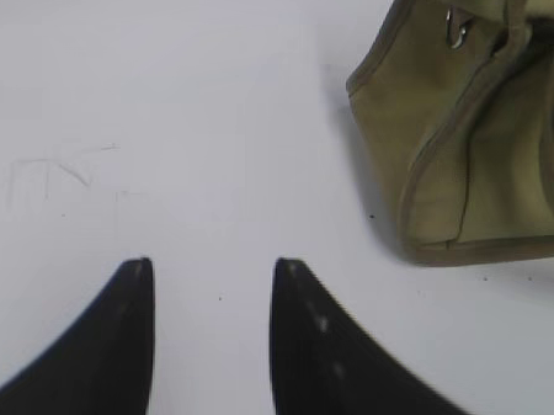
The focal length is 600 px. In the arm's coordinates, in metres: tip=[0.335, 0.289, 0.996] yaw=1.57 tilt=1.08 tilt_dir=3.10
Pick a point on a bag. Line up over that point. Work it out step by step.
Bag: pixel (475, 100)
Going straight down, the gripper lands: below the image
Offset right in the image ~ 0.086 m
Offset up in the image ~ 0.085 m
Image right, in the arm's axes = (cos(yaw), sin(yaw)) = (cos(1.57), sin(1.57)) = (0.001, 1.000)
Image up, in the arm's axes = (-sin(yaw), cos(yaw)) = (-1.000, 0.001)
Move = offset right * image right + offset up * image up = 0.086 * (0.001, 1.000) + 0.085 * (-1.000, 0.001) = (-0.085, 0.086) m
New position = tip + move = (0.335, 0.289) + (-0.085, 0.086) = (0.250, 0.375) m
Distance to move = sqrt((-0.085)**2 + 0.086**2) = 0.121 m
Lined up before moving (within 0.02 m)? 0.121 >= 0.02, so no
